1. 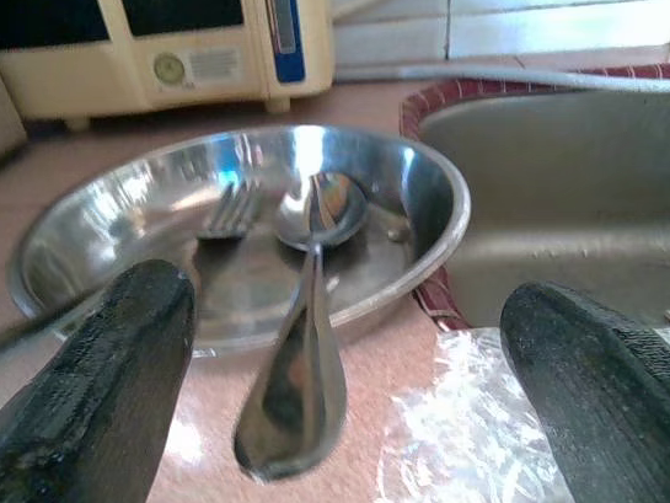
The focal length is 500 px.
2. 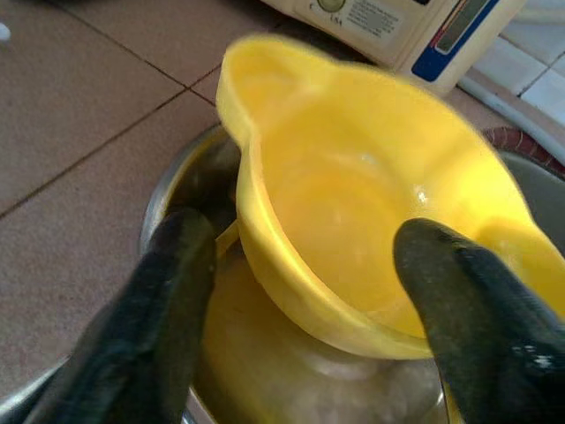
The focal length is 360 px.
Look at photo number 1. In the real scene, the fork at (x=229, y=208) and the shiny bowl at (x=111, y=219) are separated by fifty-two millimetres, point to point.
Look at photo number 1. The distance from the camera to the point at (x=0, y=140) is three hundred fifteen millimetres.
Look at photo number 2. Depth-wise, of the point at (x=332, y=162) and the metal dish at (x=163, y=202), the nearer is the metal dish at (x=163, y=202).
